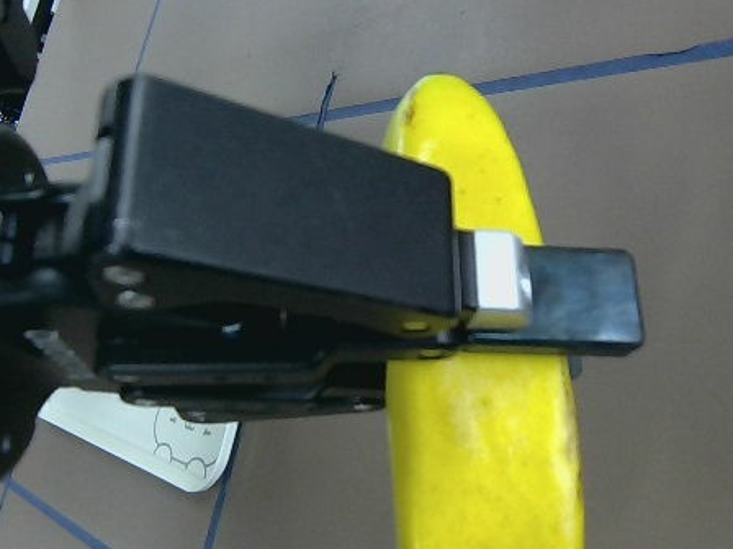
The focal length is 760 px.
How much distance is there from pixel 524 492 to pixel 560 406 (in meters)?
0.02

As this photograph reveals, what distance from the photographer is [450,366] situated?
159 millimetres

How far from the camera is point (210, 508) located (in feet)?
1.91

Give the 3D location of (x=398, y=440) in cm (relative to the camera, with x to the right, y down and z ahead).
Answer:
(0.7, 3.5, 16.1)

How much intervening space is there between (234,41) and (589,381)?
1.798ft

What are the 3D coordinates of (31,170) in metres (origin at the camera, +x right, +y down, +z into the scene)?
(-0.066, -0.020, 0.151)

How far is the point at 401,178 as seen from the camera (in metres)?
0.13

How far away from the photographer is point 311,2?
0.69 m

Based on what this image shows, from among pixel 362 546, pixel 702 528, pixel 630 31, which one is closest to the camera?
pixel 702 528

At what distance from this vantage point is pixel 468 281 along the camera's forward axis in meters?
0.14

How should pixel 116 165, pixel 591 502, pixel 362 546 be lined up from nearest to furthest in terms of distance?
pixel 116 165, pixel 591 502, pixel 362 546

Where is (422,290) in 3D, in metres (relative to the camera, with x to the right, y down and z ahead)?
(0.010, 0.003, 0.130)

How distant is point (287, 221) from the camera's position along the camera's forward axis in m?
0.12

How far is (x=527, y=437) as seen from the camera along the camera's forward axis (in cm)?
15.5

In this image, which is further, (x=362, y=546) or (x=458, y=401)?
(x=362, y=546)

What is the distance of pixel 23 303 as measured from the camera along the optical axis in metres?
0.12

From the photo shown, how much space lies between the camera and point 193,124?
111 mm

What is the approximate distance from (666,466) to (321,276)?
0.940 feet

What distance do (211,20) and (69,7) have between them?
509mm

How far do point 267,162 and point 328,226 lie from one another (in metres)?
0.01

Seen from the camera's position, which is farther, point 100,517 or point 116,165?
point 100,517

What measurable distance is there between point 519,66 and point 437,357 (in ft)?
1.22

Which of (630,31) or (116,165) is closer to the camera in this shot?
(116,165)
